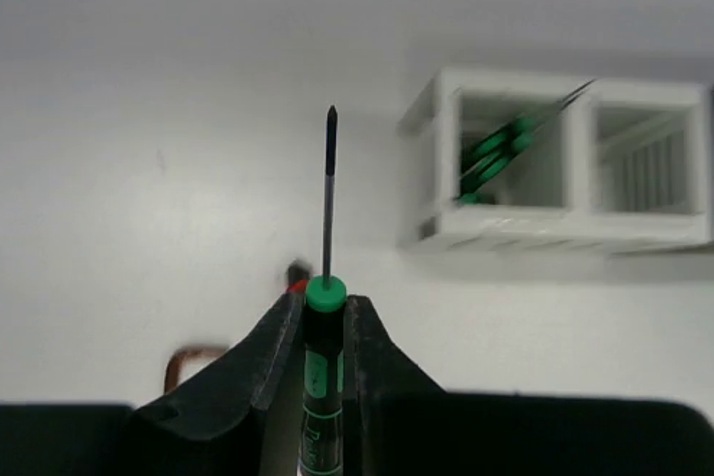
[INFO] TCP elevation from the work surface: 298 millimetres
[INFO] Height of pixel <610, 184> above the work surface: 22 millimetres
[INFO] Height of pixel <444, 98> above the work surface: 125 millimetres
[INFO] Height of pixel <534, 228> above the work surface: 124 millimetres
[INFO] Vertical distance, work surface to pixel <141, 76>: 0 millimetres
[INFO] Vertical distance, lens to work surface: 448 millimetres
